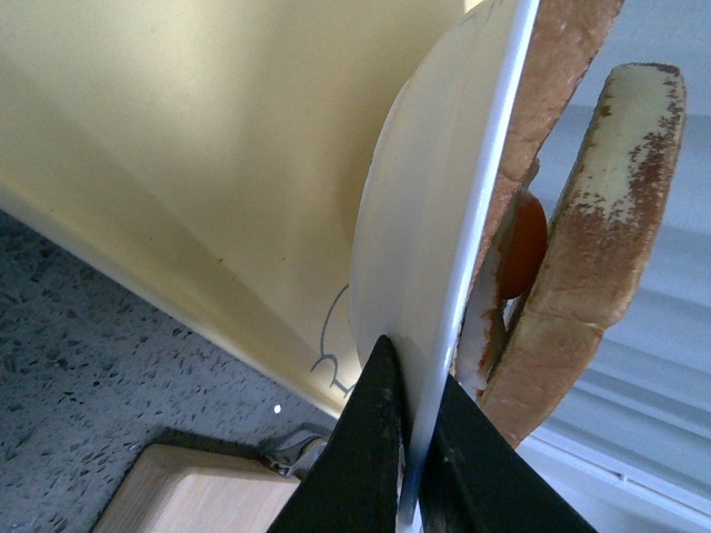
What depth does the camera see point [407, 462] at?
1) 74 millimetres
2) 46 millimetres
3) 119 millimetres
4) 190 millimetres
1)
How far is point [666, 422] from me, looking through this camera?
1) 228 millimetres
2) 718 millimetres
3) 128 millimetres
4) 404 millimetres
2)
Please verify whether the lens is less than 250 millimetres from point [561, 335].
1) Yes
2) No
1)
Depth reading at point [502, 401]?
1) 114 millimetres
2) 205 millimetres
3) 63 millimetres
1)
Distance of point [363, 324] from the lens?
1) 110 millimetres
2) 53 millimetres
1)
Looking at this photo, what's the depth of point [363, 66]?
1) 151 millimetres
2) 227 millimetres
1)
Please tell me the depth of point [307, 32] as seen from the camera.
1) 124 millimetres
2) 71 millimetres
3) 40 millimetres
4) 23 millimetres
1)
